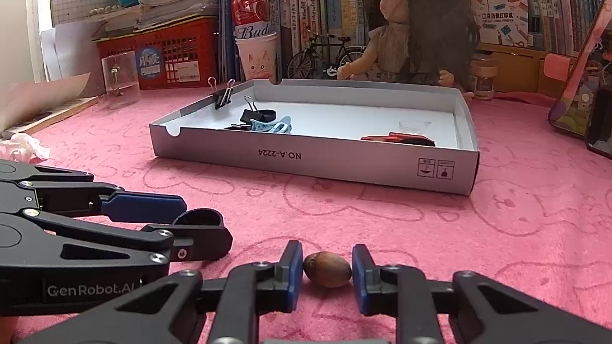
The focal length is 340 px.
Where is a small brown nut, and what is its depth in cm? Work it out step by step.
Position in the image: (328, 268)
Opposite edges: (324, 288), (330, 251)
Apparent size = √((330 − 324)² + (288 − 251)²) = 37 px
Physical size ≈ 1.7 cm
Depth = focal length × physical size / apparent size = 340 × 1.7 / 37 = 15.6 cm
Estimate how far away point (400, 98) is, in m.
0.441
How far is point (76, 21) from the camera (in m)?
0.632
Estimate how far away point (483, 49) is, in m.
0.515
